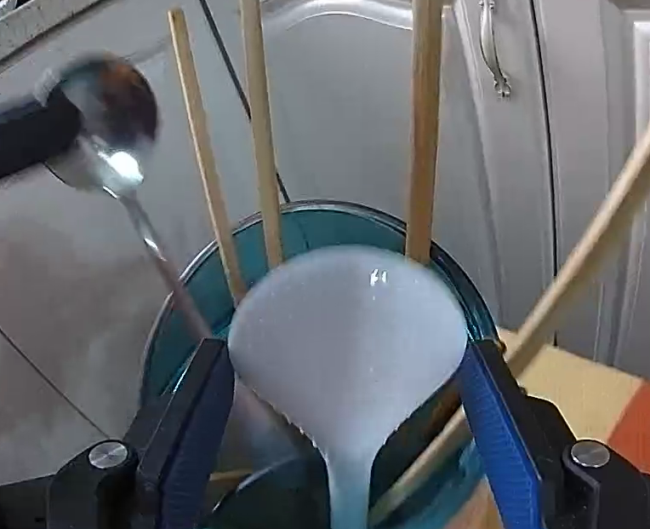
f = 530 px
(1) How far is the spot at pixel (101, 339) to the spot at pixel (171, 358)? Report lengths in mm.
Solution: roughly 555 millimeters
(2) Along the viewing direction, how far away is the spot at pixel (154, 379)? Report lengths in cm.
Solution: About 17.6 centimeters from the camera.
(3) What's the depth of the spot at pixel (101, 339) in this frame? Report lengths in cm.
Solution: About 67.3 centimeters.
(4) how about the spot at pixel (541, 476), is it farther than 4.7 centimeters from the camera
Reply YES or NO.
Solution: YES.
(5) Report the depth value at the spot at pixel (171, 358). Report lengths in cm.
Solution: Close to 18.3 centimeters.
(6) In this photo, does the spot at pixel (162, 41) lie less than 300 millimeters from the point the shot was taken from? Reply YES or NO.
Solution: NO.
